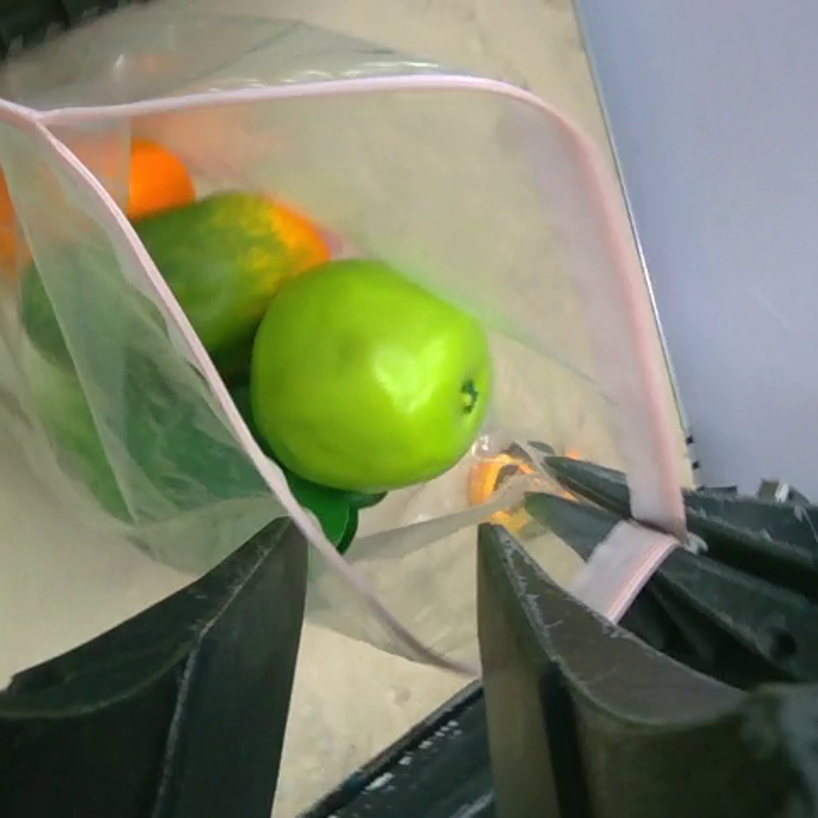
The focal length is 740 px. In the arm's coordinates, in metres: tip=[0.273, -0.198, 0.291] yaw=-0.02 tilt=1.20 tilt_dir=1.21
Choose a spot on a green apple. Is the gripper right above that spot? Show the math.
Green apple: at (368, 375)
Spot straight below the gripper: (29, 560)
Gap right in the image ≈ 0.024 m
Gap up in the image ≈ 0.046 m
Image right, in the arm's axes = (cos(yaw), sin(yaw)) = (cos(-0.02), sin(-0.02)) = (1.000, -0.020)
Image up, in the arm's axes = (-sin(yaw), cos(yaw)) = (0.020, 1.000)
Move = gap right × image right + gap up × image up = 0.024 × (1.000, -0.020) + 0.046 × (0.020, 1.000) = (0.025, 0.046) m
Target = tip + move = (0.273, -0.198) + (0.025, 0.046) = (0.298, -0.152) m
Length of the move = √(0.025² + 0.046²) = 0.052 m
Lined up (within 0.02 m)? 0.052 ≥ 0.02, so no
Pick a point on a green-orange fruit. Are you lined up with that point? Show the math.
Green-orange fruit: at (224, 256)
Spot straight below the gripper: (29, 560)
Gap right in the image ≈ -0.007 m (measured parallel to the ground, though from here the point appears right of the landing spot)
Gap up in the image ≈ 0.084 m
Image right, in the arm's axes = (cos(yaw), sin(yaw)) = (cos(-0.02), sin(-0.02)) = (1.000, -0.020)
Image up, in the arm's axes = (-sin(yaw), cos(yaw)) = (0.020, 1.000)
Move = gap right × image right + gap up × image up = -0.007 × (1.000, -0.020) + 0.084 × (0.020, 1.000) = (-0.005, 0.084) m
Target = tip + move = (0.273, -0.198) + (-0.005, 0.084) = (0.268, -0.114) m
Length of the move = √((-0.005)² + 0.084²) = 0.084 m
Lined up (within 0.02 m)? 0.084 ≥ 0.02, so no
